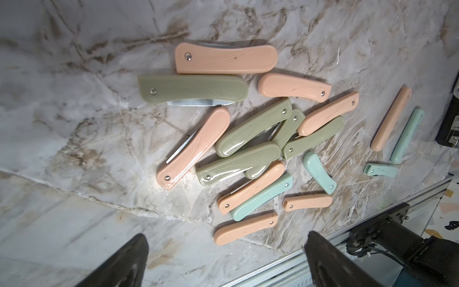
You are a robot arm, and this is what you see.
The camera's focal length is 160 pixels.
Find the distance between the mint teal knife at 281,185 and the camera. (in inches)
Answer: 8.7 in.
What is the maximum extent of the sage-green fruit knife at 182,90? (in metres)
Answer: 0.096 m.
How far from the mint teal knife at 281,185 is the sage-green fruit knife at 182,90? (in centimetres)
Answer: 16.8 cm.
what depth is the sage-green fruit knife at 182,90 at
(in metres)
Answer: 0.139 m.
